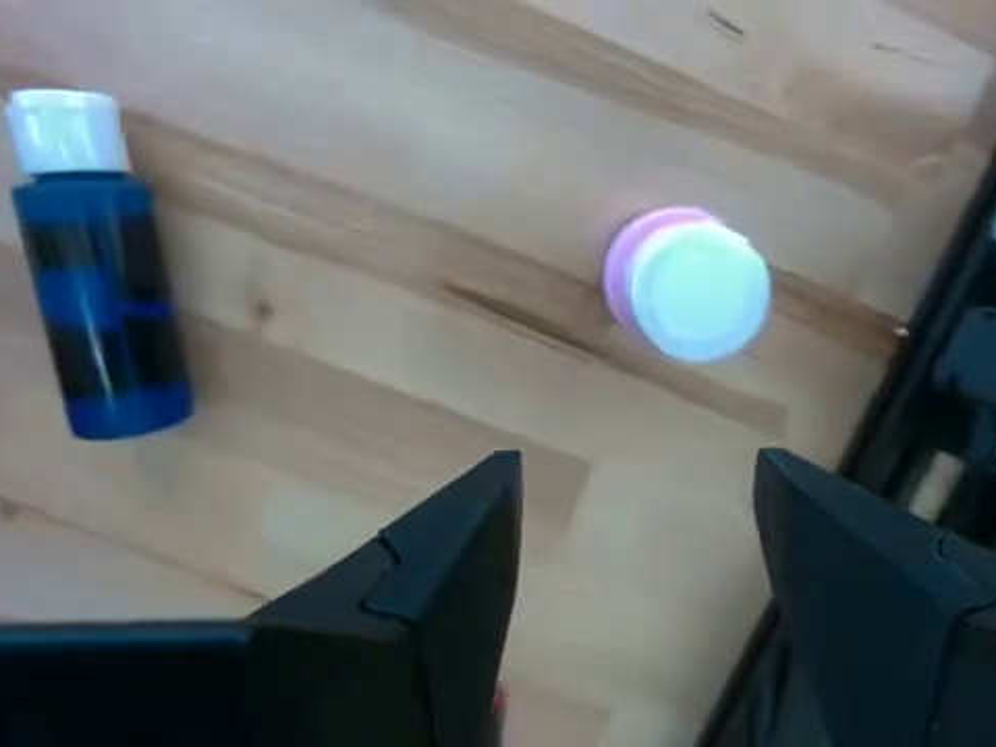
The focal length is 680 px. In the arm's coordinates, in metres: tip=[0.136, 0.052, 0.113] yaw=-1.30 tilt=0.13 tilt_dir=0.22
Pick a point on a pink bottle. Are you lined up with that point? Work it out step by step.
Pink bottle: pixel (689, 285)
Spot straight below the gripper: (620, 337)
Offset right in the image ≈ 0.008 m
Offset up in the image ≈ 0.029 m
Image right, in the arm's axes = (cos(yaw), sin(yaw)) = (cos(-1.30), sin(-1.30)) = (0.267, -0.964)
Image up, in the arm's axes = (-sin(yaw), cos(yaw)) = (0.964, 0.267)
Move = offset right * image right + offset up * image up = 0.008 * (0.267, -0.964) + 0.029 * (0.964, 0.267) = (0.030, 0.000) m
New position = tip + move = (0.136, 0.052) + (0.030, 0.000) = (0.166, 0.052) m
Distance to move = sqrt(0.030^2 + 0.000^2) = 0.030 m
Lined up (within 0.02 m)? 0.030 >= 0.02, so no
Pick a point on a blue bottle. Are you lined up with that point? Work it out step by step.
Blue bottle: pixel (96, 291)
Spot straight below the gripper: (620, 337)
Offset right in the image ≈ -0.151 m
Offset up in the image ≈ 0.019 m
Image right, in the arm's axes = (cos(yaw), sin(yaw)) = (cos(-1.30), sin(-1.30)) = (0.267, -0.964)
Image up, in the arm's axes = (-sin(yaw), cos(yaw)) = (0.964, 0.267)
Move = offset right * image right + offset up * image up = -0.151 * (0.267, -0.964) + 0.019 * (0.964, 0.267) = (-0.022, 0.151) m
New position = tip + move = (0.136, 0.052) + (-0.022, 0.151) = (0.114, 0.203) m
Distance to move = sqrt((-0.022)^2 + 0.151^2) = 0.153 m
Lined up (within 0.02 m)? 0.153 >= 0.02, so no
